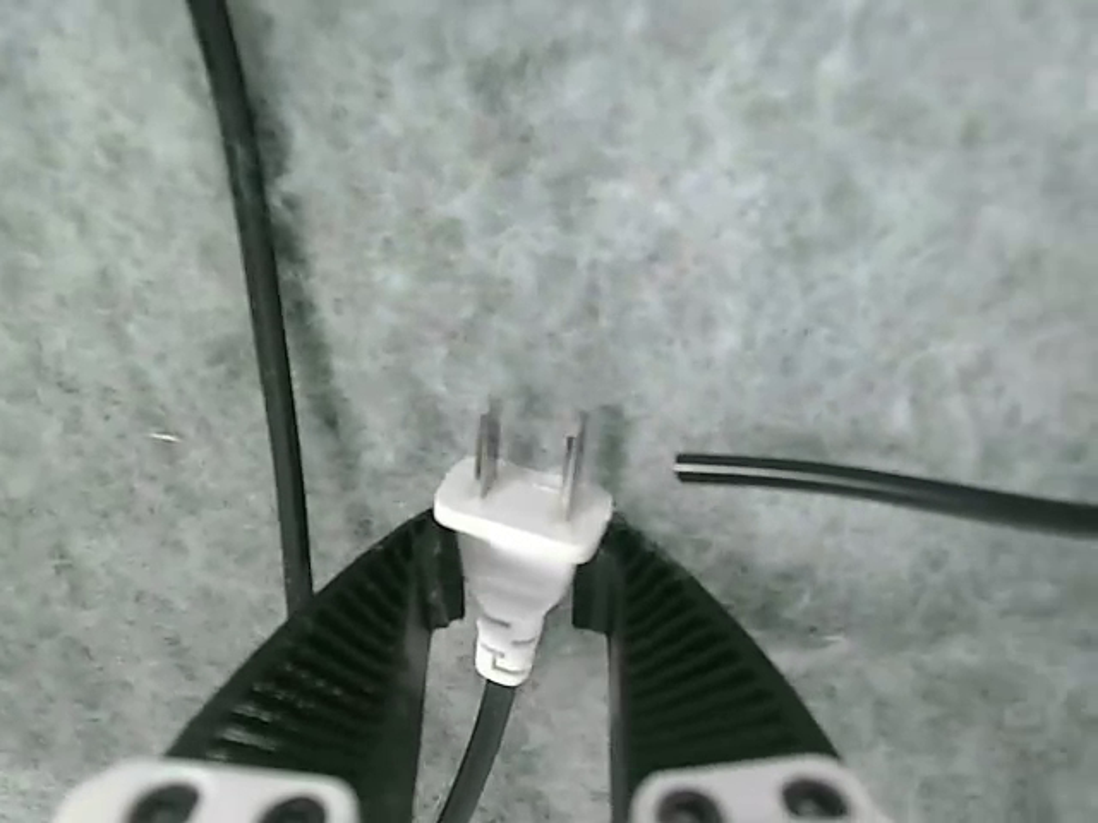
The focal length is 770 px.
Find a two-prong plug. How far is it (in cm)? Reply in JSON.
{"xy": [518, 511], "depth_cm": 11.5}
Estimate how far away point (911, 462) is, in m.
0.099
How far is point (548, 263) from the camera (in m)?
0.100
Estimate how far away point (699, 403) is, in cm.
10.3
